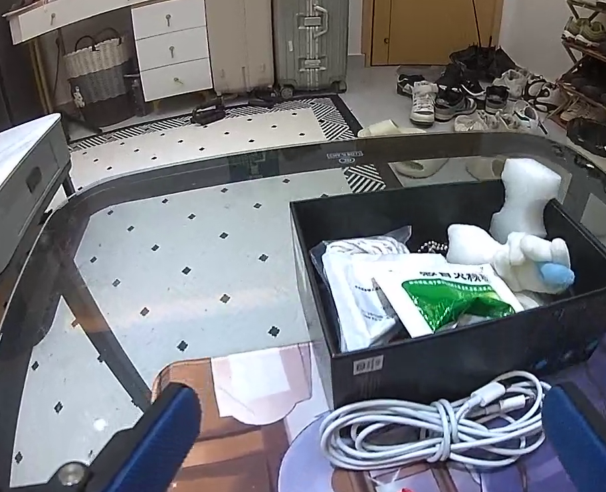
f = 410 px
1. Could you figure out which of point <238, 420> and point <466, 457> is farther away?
Point <238, 420>.
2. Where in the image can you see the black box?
<482, 357>
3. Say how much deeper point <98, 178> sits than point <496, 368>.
48.3 inches.
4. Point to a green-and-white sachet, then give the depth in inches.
<445, 294>, 7.5 inches
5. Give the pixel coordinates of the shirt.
I can't spot any shirt.
